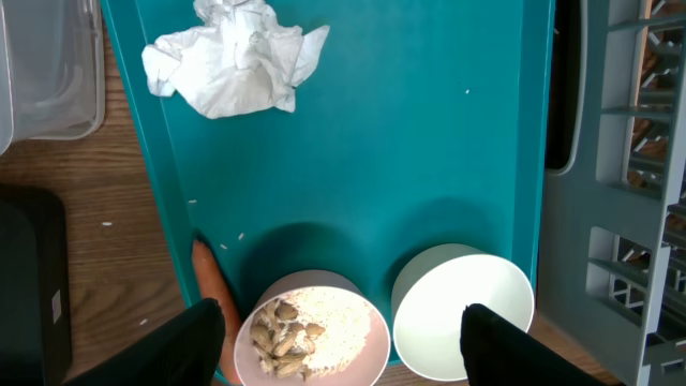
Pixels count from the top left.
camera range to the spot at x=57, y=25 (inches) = 8.1
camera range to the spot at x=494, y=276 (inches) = 11.3
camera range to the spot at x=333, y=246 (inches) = 11.5
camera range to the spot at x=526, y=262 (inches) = 12.3
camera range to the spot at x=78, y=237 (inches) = 10.4
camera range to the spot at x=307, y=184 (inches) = 10.8
